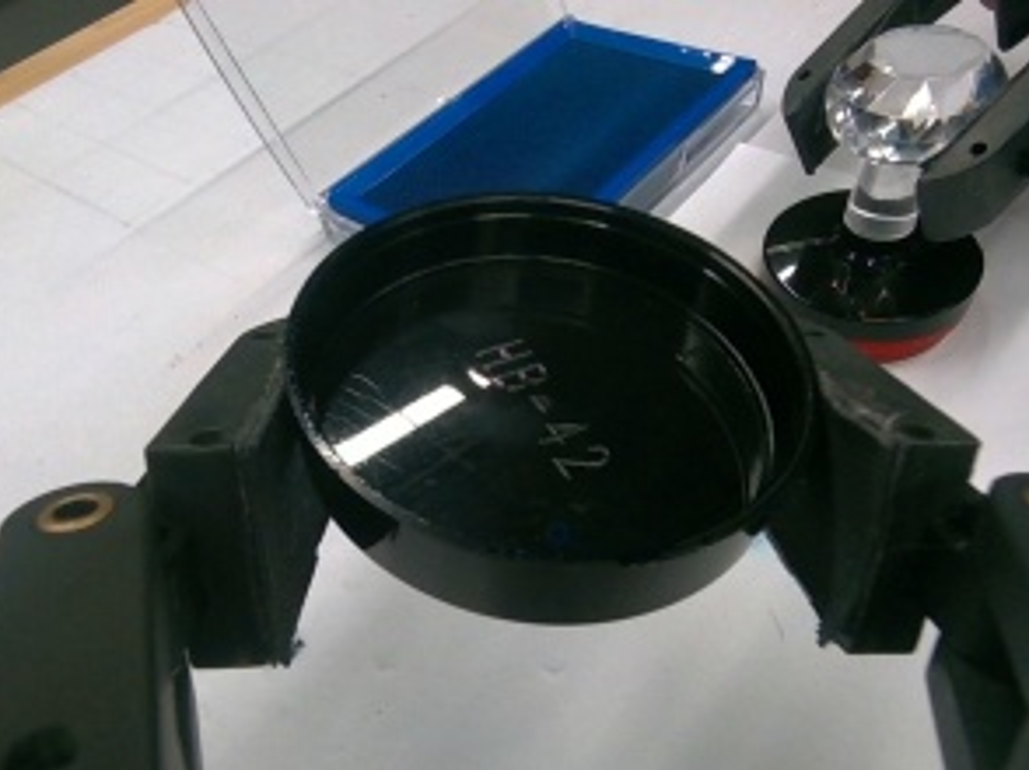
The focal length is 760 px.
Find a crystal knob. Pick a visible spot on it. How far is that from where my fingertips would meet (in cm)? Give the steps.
Where the fingertips would meet: pixel (527, 387), depth ≈ 10.8 cm
Crystal knob: pixel (922, 78), depth ≈ 15.9 cm
Ahead = object depth - fingertip depth = 15.9 - 10.8 = 5.1 cm
Right of the fingertips ≈ 8.6 cm
Down from the fingertips ≈ -6.7 cm
Straight-line distance = sqrt(ahead^2 + right^2 + down^2) = sqrt(5.1^2 + 8.6^2 + (-6.7)^2) = 12.0 cm
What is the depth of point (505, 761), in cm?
14.8
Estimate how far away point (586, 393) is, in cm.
9.6
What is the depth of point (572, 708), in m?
0.152
